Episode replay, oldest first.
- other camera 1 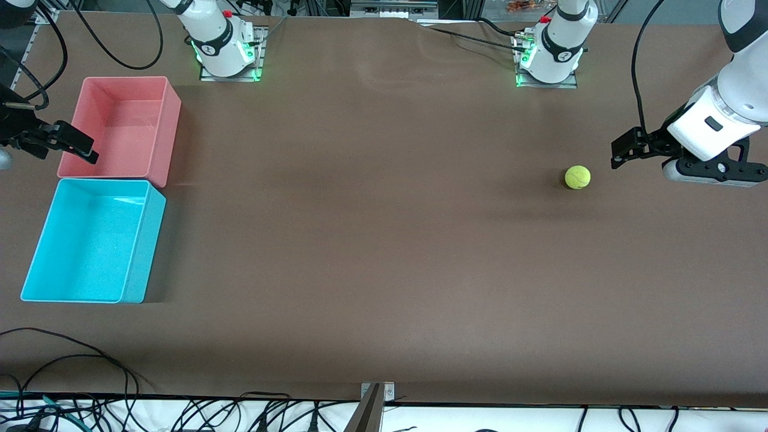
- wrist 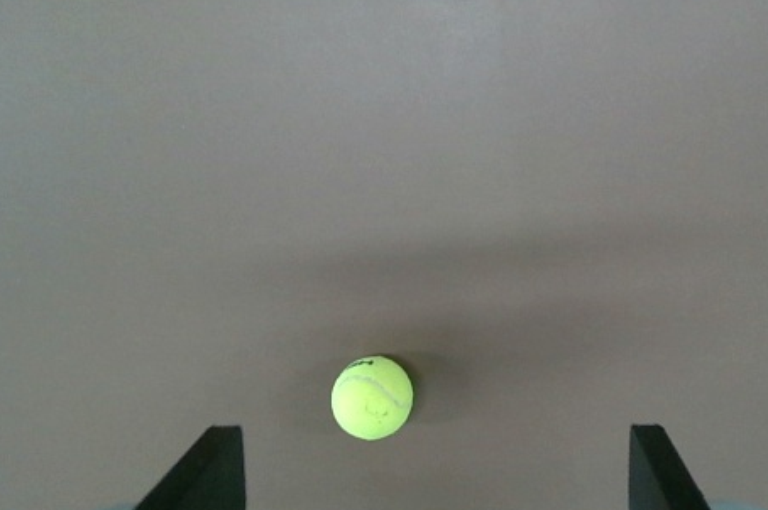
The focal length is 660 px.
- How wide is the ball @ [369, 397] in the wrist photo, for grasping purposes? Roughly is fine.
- 72 millimeters
